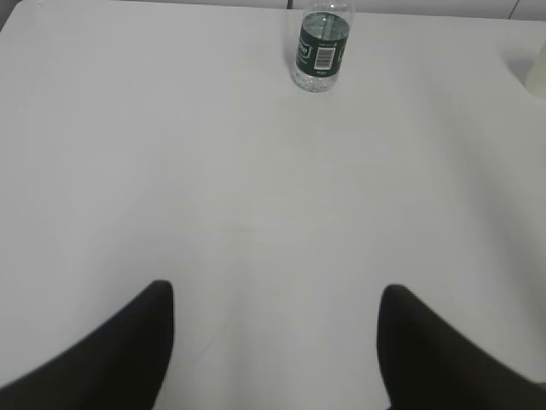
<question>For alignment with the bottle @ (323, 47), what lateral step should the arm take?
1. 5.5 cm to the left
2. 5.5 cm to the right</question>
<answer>2.</answer>
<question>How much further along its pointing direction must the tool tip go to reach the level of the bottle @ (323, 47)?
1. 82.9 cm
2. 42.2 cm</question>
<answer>2.</answer>
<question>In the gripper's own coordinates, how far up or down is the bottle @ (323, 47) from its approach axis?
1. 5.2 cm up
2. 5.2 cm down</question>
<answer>1.</answer>
